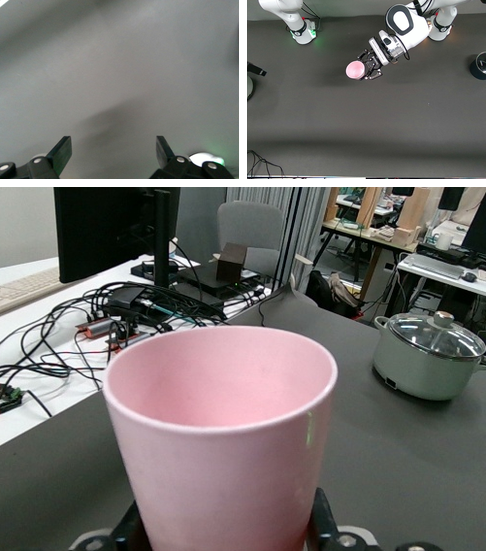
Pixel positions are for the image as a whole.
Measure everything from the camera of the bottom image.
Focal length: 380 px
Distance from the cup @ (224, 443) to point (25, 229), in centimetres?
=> Just about 264.0 centimetres.
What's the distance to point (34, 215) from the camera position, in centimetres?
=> Looks like 227.1 centimetres.
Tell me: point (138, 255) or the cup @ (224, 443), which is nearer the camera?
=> The cup @ (224, 443) is in front.
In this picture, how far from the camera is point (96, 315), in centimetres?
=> It's 97.8 centimetres away.
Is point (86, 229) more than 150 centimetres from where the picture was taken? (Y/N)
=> N
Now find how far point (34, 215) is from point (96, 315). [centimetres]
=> Estimated: 172.9 centimetres.
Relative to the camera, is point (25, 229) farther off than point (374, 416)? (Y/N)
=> Y
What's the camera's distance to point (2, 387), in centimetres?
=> The camera is 73.0 centimetres from point (2, 387).
